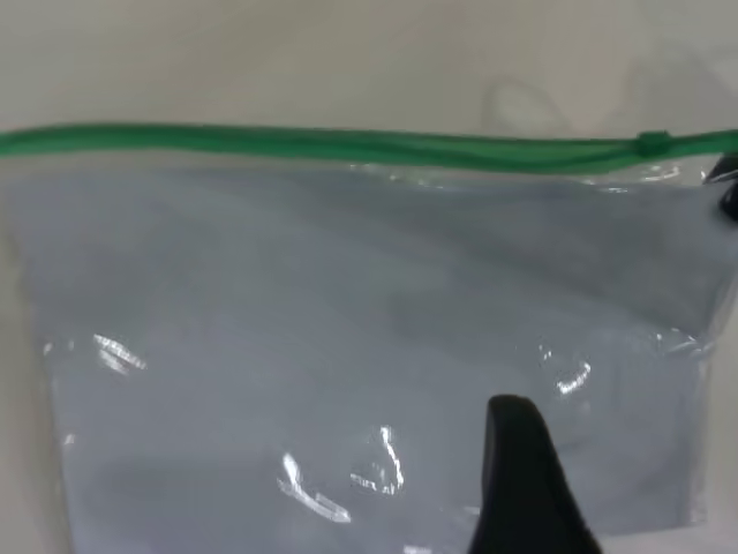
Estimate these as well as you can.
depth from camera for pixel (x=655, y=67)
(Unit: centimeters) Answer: 41.5 centimetres
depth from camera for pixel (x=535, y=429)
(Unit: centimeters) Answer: 11.3 centimetres
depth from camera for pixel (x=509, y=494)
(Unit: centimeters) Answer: 9.2 centimetres
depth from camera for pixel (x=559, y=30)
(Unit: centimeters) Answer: 40.7 centimetres
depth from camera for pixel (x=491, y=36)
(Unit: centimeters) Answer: 39.6 centimetres
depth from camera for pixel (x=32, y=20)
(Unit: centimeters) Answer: 34.3 centimetres
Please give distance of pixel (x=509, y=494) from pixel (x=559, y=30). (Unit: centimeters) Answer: 37.0 centimetres
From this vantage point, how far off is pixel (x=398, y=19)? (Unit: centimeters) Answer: 38.6 centimetres
